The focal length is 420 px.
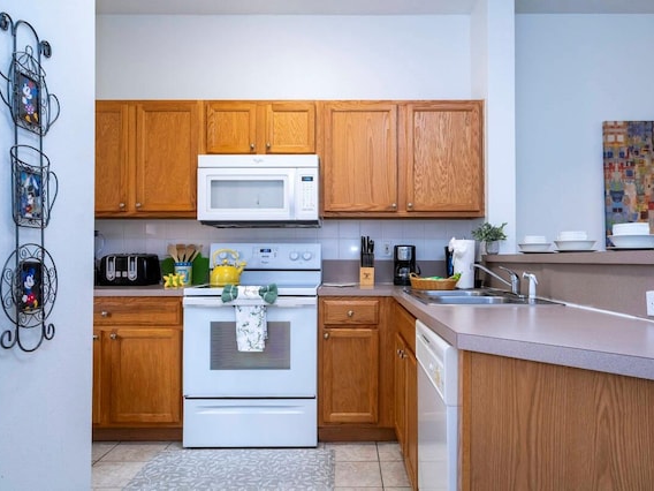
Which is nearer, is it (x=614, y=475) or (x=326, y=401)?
(x=614, y=475)

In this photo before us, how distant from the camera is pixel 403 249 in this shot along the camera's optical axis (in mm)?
2753

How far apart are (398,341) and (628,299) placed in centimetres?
104

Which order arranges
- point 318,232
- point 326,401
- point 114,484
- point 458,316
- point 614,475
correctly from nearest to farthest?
point 614,475 < point 458,316 < point 114,484 < point 326,401 < point 318,232

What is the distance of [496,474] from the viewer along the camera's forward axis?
975 millimetres

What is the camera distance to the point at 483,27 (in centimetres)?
268

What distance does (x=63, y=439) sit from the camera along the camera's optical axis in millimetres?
1299

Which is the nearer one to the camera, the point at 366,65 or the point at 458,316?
the point at 458,316

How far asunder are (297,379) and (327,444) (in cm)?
42

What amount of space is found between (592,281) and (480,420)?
841mm

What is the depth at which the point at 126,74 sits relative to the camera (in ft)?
10.1

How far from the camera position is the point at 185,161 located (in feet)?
8.83

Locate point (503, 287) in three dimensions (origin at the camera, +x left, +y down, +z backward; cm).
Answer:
(-98, 23, -232)

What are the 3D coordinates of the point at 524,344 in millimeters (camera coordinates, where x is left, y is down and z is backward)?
(-443, 220, -935)

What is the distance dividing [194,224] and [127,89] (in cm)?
107

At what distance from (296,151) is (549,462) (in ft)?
7.12

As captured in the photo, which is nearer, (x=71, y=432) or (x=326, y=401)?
(x=71, y=432)

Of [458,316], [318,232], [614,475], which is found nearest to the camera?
[614,475]

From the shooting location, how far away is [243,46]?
119 inches

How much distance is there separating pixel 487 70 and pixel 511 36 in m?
0.25

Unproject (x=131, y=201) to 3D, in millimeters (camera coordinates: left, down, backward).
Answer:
(1218, -278, -2700)

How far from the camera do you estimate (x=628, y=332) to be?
1.04 m

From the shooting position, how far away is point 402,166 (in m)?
2.66
